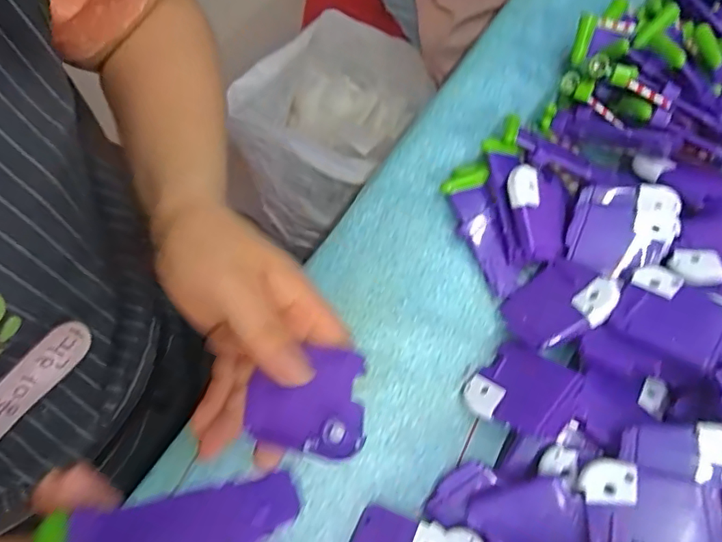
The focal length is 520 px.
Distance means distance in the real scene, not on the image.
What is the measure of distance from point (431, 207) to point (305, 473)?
0.199 metres

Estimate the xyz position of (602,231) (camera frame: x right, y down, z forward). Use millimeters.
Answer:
(161, -26, 347)

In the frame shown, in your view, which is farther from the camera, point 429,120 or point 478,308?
point 429,120

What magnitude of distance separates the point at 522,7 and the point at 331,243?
281 millimetres

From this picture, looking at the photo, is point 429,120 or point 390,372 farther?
point 429,120

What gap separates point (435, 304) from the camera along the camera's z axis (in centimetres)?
35.9

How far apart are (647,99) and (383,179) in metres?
0.184

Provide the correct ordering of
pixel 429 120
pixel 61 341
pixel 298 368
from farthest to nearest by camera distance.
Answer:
pixel 429 120 > pixel 61 341 > pixel 298 368

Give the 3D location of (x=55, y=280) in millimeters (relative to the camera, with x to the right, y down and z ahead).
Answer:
(-159, 5, 272)

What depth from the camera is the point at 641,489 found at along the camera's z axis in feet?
0.875

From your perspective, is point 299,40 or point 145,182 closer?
point 145,182

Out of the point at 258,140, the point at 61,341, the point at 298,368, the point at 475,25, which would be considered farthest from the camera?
the point at 258,140

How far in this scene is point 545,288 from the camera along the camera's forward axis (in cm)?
34.1

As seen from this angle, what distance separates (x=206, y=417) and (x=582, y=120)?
31.1cm

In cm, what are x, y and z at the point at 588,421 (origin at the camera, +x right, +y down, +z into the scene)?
(13.2, 8.7, 30.3)

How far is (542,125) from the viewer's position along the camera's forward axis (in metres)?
0.381

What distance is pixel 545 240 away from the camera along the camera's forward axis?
350 mm

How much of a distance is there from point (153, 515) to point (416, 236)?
0.246 meters

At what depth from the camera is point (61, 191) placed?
26.0 centimetres

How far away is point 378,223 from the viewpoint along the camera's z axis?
37.4 cm

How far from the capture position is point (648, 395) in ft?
1.046

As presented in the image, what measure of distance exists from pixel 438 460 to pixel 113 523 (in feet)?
0.654

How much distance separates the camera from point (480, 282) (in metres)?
0.367
